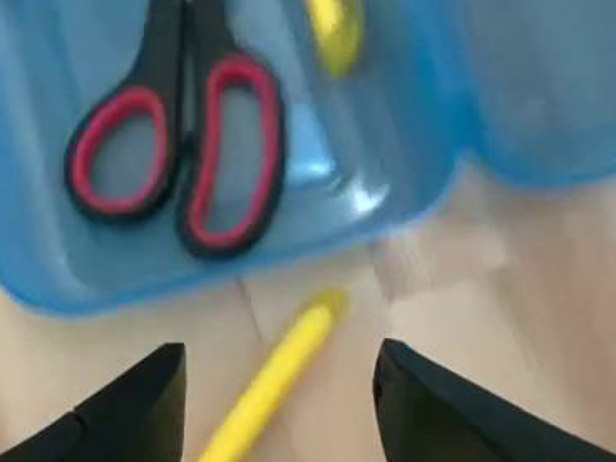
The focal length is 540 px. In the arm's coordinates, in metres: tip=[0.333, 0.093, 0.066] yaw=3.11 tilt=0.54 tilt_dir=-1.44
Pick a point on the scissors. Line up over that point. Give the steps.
Scissors: pixel (184, 27)
Spot straight below the gripper: (283, 365)
Gap right in the image ≈ -0.034 m
Gap up in the image ≈ 0.120 m
Image right, in the arm's axes = (cos(yaw), sin(yaw)) = (cos(3.11), sin(3.11)) = (-1.000, 0.032)
Image up, in the arm's axes = (-sin(yaw), cos(yaw)) = (-0.032, -1.000)
Move = gap right * image right + gap up * image up = -0.034 * (-1.000, 0.032) + 0.120 * (-0.032, -1.000) = (0.030, -0.121) m
Target = tip + move = (0.333, 0.093) + (0.030, -0.121) = (0.363, -0.028) m
Distance to move = sqrt(0.030^2 + (-0.121)^2) = 0.125 m
Lined up to begin with (within 0.02 m)? 0.125 >= 0.02, so no
